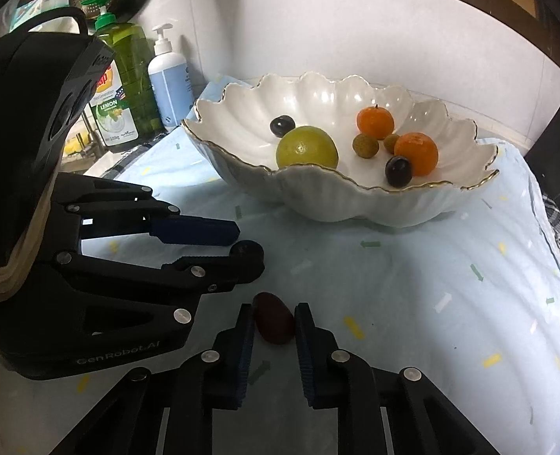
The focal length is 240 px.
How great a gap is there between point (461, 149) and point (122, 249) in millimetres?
320

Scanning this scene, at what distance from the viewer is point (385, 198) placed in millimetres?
107

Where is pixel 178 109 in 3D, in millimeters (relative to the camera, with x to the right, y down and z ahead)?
(-152, -182, 314)

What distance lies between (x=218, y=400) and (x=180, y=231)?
100 millimetres

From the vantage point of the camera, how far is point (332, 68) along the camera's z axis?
0.294 metres

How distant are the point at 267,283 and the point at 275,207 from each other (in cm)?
6.7

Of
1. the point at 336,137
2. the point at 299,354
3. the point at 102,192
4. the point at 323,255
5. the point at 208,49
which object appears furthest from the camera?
the point at 208,49

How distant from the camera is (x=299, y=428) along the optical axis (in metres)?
0.083

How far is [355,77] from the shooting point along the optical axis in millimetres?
283

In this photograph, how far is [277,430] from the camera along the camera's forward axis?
8.3 cm

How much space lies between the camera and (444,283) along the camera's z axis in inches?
5.13

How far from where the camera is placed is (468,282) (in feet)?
0.419

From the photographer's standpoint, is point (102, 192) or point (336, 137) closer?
point (102, 192)

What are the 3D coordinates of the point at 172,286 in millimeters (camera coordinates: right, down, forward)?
(-43, 23, 89)

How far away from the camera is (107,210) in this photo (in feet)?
0.349

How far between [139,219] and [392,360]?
0.160 m

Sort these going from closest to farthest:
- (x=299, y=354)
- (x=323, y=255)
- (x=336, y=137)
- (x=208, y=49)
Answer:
1. (x=299, y=354)
2. (x=323, y=255)
3. (x=336, y=137)
4. (x=208, y=49)

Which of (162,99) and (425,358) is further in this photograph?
(162,99)

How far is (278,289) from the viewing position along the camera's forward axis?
139mm

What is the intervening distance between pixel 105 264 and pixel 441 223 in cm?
22.2

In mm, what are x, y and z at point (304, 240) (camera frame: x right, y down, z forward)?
(17, 9, 164)

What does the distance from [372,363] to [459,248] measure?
0.380ft
